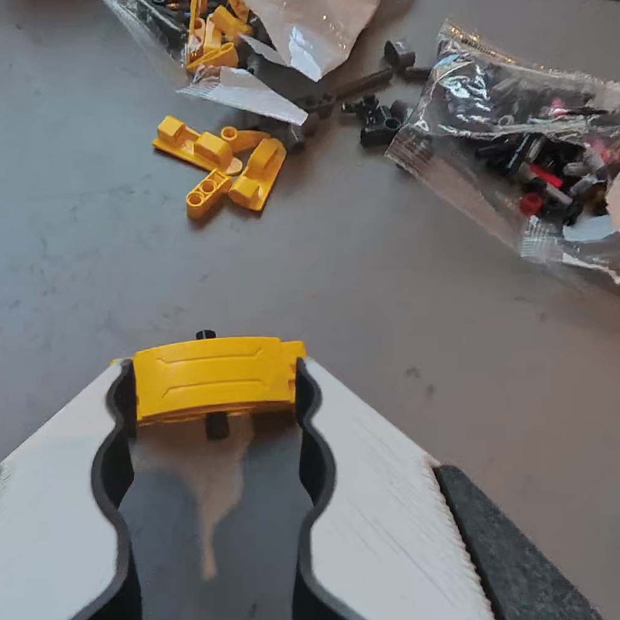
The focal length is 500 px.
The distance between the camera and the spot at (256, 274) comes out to 20.5 centimetres.
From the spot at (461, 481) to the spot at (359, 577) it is 3.2 centimetres.
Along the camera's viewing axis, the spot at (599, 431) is 19.8 centimetres out.
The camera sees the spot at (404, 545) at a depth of 7.6 centimetres.
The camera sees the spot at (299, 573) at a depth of 7.0 centimetres.
